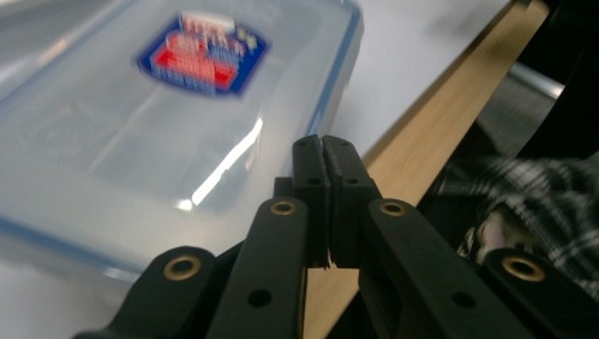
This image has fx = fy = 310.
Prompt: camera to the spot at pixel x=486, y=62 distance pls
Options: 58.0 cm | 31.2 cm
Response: 31.2 cm

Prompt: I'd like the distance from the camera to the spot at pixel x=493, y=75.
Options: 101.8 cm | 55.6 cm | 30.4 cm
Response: 30.4 cm

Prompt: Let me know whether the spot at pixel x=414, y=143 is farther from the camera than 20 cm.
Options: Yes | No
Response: Yes

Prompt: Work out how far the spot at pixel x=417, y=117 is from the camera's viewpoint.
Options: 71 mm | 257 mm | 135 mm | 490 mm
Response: 257 mm

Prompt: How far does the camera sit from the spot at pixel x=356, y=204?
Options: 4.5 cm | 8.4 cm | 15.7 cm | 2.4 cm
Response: 8.4 cm

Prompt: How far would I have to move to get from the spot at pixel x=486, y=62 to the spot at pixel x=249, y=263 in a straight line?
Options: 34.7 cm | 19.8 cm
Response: 34.7 cm

